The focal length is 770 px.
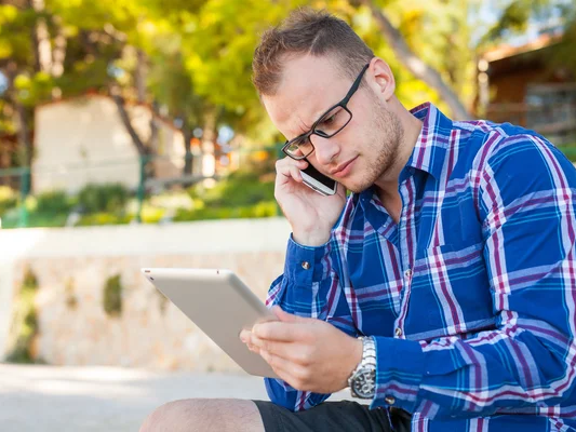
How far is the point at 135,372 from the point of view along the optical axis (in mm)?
9577

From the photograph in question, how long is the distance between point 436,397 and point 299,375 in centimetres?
24

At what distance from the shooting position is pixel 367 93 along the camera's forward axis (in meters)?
1.86

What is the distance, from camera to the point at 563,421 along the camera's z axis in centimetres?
151

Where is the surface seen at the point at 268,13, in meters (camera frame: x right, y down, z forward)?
(-0.27, -2.85, 10.87)

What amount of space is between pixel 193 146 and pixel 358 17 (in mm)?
8699

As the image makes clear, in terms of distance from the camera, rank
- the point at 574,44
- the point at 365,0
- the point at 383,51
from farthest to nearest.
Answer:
the point at 574,44 → the point at 383,51 → the point at 365,0

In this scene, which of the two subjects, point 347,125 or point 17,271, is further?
point 17,271

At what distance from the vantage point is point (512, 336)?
1.34 metres

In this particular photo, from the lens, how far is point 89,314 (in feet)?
38.2

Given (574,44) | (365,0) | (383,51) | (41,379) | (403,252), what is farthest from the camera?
(574,44)

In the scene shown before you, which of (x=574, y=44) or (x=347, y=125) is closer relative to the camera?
(x=347, y=125)

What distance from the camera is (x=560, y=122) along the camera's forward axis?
17.6m

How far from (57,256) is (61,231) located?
43cm

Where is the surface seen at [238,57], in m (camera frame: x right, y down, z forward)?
(-0.76, -2.41, 11.74)

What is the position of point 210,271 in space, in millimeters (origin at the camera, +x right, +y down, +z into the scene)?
(-140, 100, 1386)

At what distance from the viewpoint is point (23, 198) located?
13.2 m

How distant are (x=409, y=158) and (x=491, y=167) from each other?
279mm

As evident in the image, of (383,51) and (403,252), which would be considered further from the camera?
(383,51)

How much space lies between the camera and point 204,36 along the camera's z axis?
12.2 m

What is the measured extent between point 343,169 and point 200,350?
883 centimetres

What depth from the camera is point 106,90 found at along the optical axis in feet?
63.7

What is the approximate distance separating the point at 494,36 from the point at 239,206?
689 centimetres
